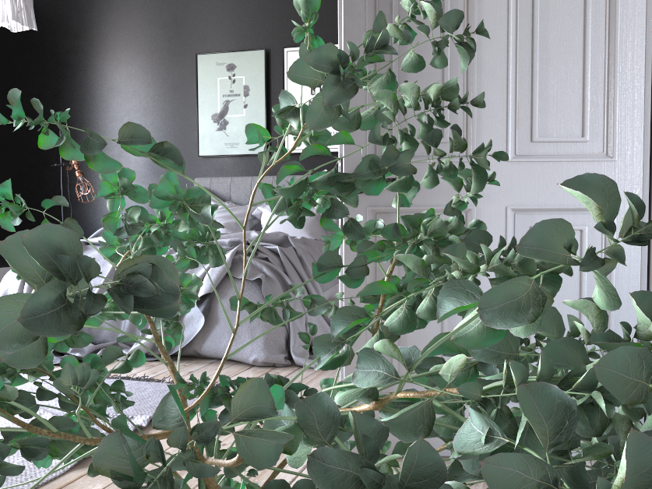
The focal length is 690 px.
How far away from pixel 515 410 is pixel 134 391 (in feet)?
9.57

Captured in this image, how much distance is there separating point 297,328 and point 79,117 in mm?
4881

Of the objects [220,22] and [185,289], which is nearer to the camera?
[185,289]

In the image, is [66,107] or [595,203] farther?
[66,107]

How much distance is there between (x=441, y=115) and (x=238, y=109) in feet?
22.1

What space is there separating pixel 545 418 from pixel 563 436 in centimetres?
1

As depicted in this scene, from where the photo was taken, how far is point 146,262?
0.30 meters

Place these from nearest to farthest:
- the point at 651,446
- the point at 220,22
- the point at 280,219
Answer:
the point at 651,446
the point at 280,219
the point at 220,22

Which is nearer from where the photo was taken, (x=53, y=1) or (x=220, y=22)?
(x=220, y=22)

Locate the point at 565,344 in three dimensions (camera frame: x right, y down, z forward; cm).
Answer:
(14, 6, 39)

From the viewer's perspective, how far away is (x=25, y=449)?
712mm

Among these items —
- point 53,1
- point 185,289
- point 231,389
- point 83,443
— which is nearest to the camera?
point 83,443

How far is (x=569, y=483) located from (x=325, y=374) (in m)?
3.55

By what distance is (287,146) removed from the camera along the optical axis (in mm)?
7057

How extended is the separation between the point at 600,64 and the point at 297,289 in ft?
6.41

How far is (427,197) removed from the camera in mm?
2427

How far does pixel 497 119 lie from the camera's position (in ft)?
7.89

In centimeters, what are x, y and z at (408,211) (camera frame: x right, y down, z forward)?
(29, -12, 244)

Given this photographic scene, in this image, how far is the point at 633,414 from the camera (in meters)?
0.45

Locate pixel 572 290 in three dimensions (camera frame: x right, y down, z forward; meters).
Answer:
(0.88, 0.17, 2.44)

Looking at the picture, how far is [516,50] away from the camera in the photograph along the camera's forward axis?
7.92ft

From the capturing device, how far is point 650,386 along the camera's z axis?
29cm

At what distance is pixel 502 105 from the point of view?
2.40m
